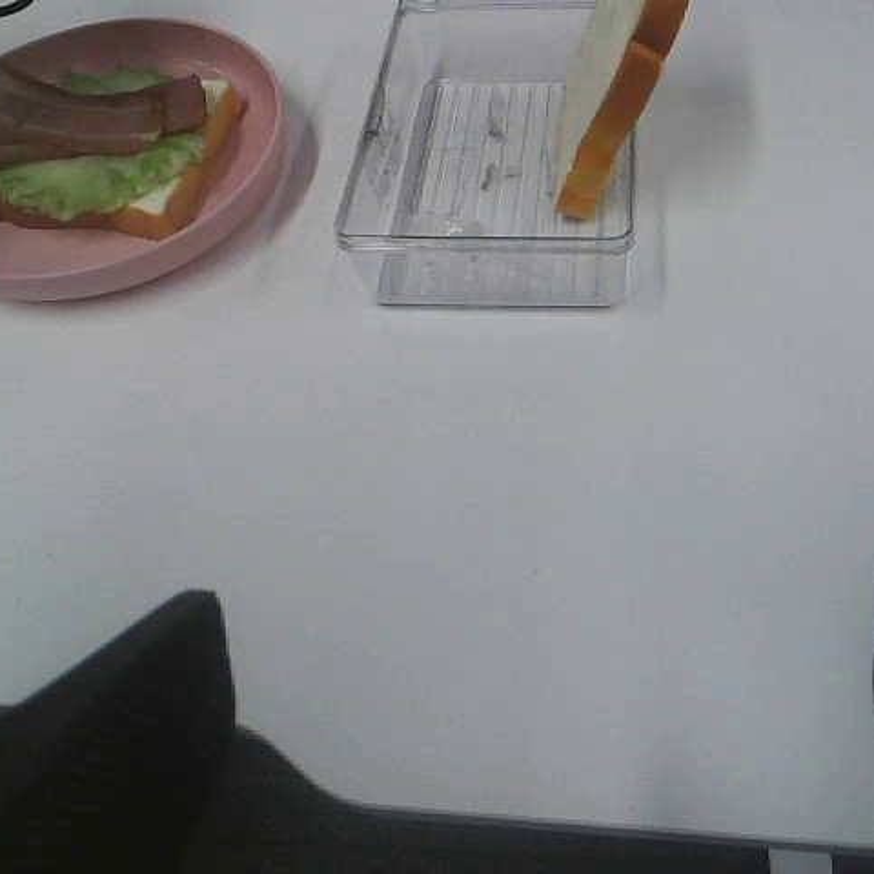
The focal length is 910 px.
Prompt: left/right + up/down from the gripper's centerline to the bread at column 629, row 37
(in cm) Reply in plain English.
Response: I'd say 4.4 centimeters to the right and 7.9 centimeters up.

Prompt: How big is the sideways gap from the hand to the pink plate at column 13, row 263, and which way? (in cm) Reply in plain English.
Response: That's 25.2 centimeters to the left.

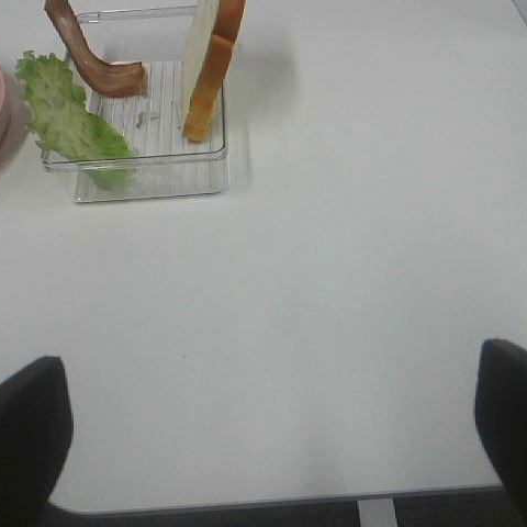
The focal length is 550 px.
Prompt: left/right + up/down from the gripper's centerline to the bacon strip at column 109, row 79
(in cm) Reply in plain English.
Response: I'd say 12.9 centimeters to the left and 3.4 centimeters up.

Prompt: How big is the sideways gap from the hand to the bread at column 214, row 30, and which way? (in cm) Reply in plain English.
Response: That's 2.8 centimeters to the left.

